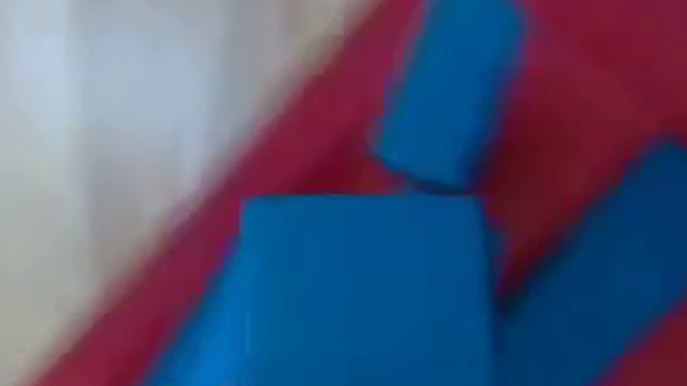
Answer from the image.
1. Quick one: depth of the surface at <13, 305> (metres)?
about 0.22 m
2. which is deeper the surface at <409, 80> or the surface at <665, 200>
the surface at <665, 200>
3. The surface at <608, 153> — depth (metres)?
about 0.21 m
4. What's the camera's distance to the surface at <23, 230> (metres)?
about 0.22 m
